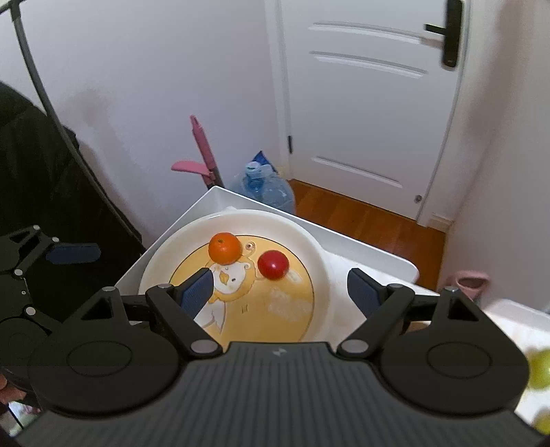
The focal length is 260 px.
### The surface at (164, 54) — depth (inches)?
23.3 inches

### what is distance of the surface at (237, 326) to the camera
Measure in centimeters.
23.4 centimeters

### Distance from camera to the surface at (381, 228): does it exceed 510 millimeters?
yes

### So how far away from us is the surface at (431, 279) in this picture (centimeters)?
100.0 centimeters

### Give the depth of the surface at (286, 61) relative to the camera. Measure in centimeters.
100.0 centimeters

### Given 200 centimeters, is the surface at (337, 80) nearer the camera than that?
yes

